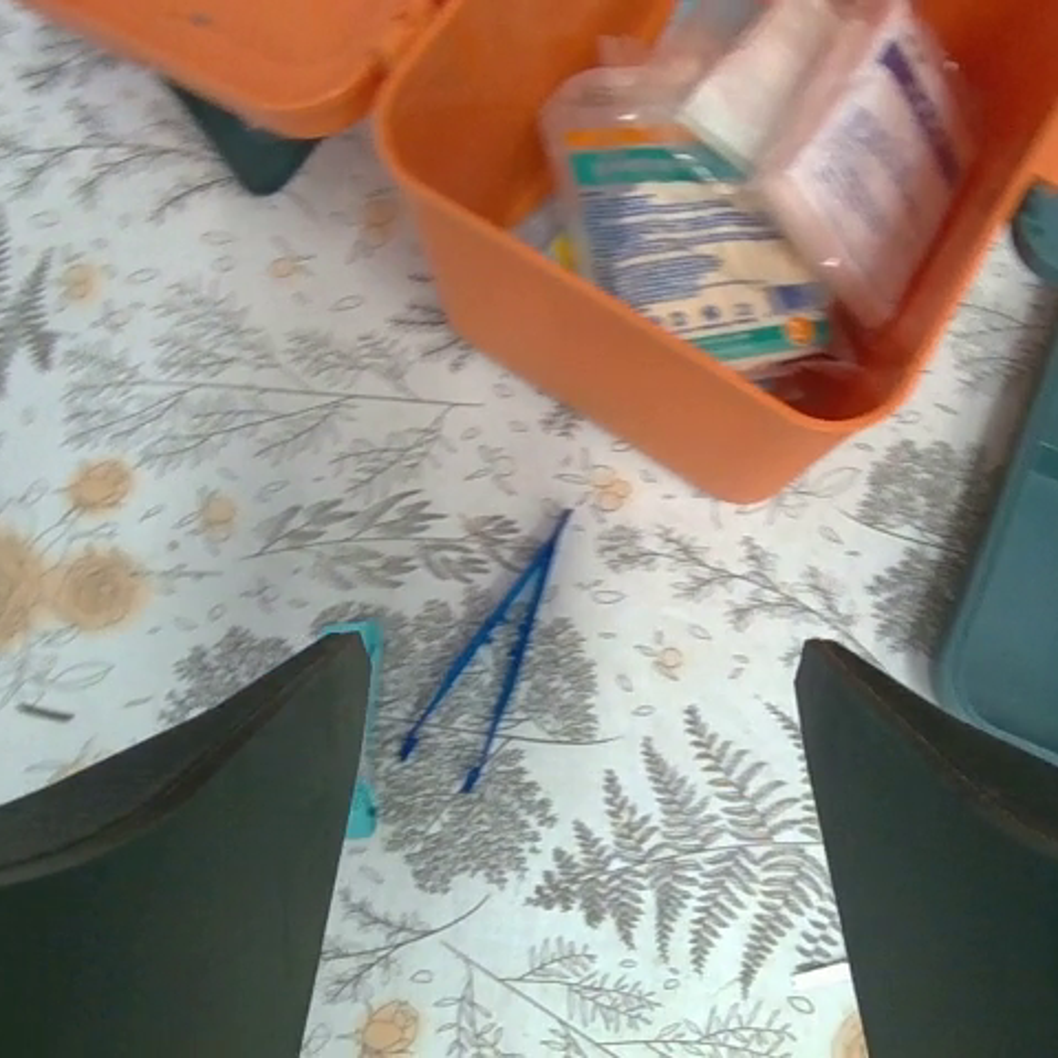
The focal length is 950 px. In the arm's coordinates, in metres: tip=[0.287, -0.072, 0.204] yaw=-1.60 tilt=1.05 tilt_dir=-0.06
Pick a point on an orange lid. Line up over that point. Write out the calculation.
Orange lid: pixel (287, 60)
Going straight down, the gripper lands at: (563, 689)
Gap right in the picture ≈ -0.082 m
Gap up in the picture ≈ 0.176 m
Picture right, in the arm's axes = (cos(yaw), sin(yaw)) = (cos(-1.60), sin(-1.60)) = (-0.029, -1.000)
Picture up, in the arm's axes = (-sin(yaw), cos(yaw)) = (1.000, -0.029)
Move = gap right · picture right + gap up · picture up = -0.082 · (-0.029, -1.000) + 0.176 · (1.000, -0.029) = (0.178, 0.077) m
Goal = tip + move = (0.287, -0.072) + (0.178, 0.077) = (0.465, 0.005) m
Length of the move = √(0.178² + 0.077²) = 0.194 m
Lined up to begin with (within 0.02 m)? 0.194 ≥ 0.02, so no
